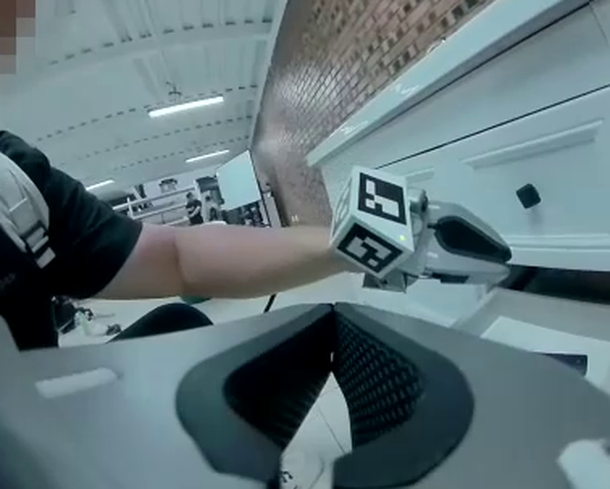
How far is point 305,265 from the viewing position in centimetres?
30.5

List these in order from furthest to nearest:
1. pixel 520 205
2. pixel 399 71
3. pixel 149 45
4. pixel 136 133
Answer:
pixel 136 133, pixel 149 45, pixel 399 71, pixel 520 205

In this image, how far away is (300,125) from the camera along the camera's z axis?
2318 mm

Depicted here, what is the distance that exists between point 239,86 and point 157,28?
1717 mm

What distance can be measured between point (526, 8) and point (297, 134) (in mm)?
2580

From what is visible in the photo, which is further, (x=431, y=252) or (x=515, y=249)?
(x=515, y=249)

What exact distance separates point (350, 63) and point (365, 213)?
4.780 feet

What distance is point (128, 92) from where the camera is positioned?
2.824 meters

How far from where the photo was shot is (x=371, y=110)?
0.464 meters

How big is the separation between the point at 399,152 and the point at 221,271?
0.432 metres

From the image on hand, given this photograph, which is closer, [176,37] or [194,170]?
[176,37]

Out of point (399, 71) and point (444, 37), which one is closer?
point (444, 37)

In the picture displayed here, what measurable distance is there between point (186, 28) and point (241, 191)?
2472 millimetres

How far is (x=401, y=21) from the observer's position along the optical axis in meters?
0.727

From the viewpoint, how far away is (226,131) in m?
4.174

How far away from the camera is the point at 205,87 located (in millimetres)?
3279

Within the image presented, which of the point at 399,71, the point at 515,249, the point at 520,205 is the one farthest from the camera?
the point at 399,71

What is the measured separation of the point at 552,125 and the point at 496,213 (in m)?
0.165

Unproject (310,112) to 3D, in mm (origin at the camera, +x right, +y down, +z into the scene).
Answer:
(33, -1186, 1984)

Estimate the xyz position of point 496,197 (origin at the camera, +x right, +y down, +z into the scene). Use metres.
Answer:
(0.298, -0.060, 0.310)

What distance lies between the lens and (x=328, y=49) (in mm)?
1345

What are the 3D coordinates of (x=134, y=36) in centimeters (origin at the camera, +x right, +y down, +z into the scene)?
(-206.2, -220.8, 186.7)

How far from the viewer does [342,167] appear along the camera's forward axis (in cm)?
77.6
